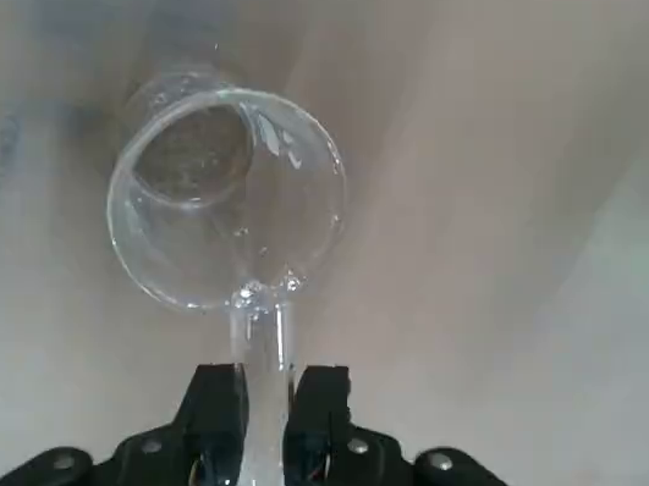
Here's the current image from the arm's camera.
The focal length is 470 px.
(1) Would you say point 539,397 lies more than 900 millimeters from where the camera is?
Solution: no
(2) how far between point 454,22 and point 539,397
Solution: 361 millimeters
(3) Of the two, point 183,38 and point 454,22, which one is farther back?
Solution: point 454,22
(4) Estimate depth: point 645,36.
Solution: 314 millimeters
(5) Let me know the depth of point 373,225.
Solution: 294 millimeters
(6) how far away is point 628,215 from the camera in this shot
Solution: 390 millimeters
